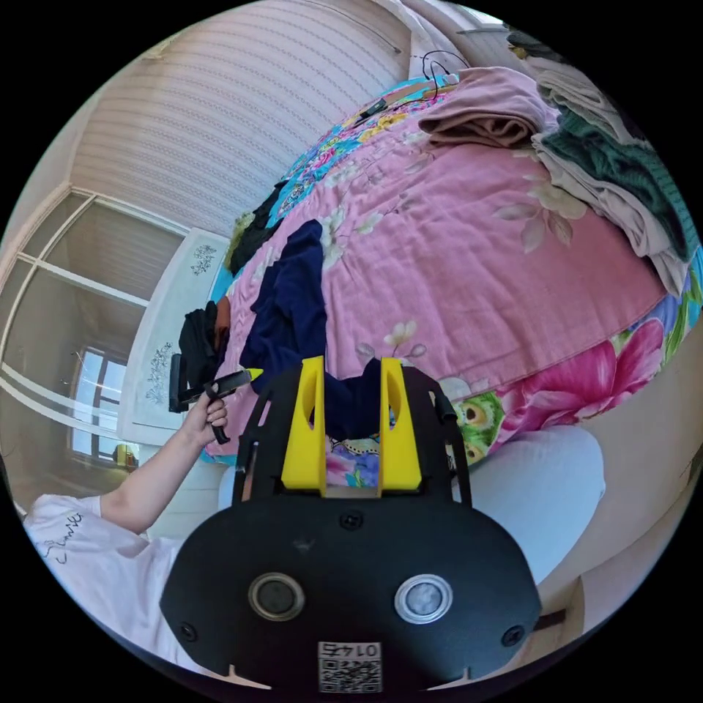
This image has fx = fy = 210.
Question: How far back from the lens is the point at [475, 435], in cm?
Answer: 18.2 centimetres.

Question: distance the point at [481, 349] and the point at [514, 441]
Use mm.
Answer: I get 108 millimetres.

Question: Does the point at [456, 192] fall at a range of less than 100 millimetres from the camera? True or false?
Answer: False.

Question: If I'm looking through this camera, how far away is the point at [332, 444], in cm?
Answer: It's about 29.5 centimetres away.

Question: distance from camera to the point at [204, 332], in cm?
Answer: 70.1 centimetres.

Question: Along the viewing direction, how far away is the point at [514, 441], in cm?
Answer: It's roughly 16.5 centimetres from the lens.

